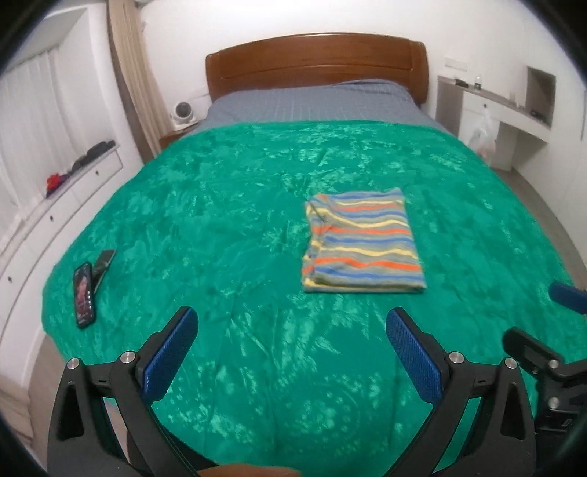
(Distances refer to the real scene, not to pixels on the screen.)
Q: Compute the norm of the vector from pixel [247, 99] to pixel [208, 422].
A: 1731mm.
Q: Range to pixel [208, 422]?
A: 195mm.
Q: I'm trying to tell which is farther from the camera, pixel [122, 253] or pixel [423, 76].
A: Pixel [423, 76].
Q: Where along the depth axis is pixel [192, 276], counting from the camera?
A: 354mm.
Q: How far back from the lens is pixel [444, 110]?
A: 1349mm.
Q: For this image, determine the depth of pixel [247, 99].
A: 1375mm.
